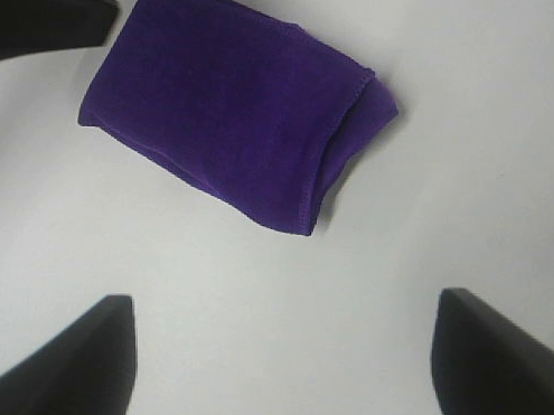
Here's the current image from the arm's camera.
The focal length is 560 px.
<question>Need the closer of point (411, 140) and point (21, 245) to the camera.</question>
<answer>Point (411, 140).</answer>
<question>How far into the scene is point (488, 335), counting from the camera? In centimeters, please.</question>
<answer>9.7 cm.</answer>
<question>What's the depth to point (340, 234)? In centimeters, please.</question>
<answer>35.5 cm.</answer>
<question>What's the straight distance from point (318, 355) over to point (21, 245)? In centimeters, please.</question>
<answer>22.2 cm.</answer>
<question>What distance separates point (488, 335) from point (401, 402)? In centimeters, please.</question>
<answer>27.0 cm.</answer>
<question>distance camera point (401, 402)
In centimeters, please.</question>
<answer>34.6 cm.</answer>
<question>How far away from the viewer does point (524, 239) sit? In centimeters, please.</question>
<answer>33.3 cm.</answer>
